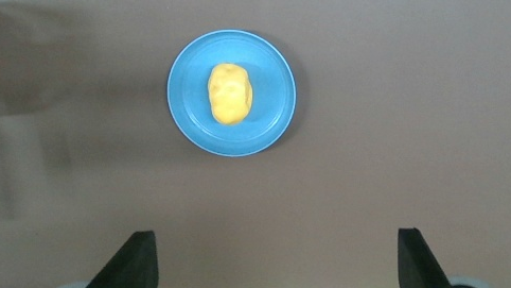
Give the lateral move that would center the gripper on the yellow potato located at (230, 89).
Roughly 92 millimeters to the left.
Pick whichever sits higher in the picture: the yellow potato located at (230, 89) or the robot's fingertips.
The yellow potato located at (230, 89) is higher in the picture.
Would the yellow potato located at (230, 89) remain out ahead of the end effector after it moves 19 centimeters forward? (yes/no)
yes
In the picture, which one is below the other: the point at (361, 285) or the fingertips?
The point at (361, 285) appears below the fingertips in the picture.
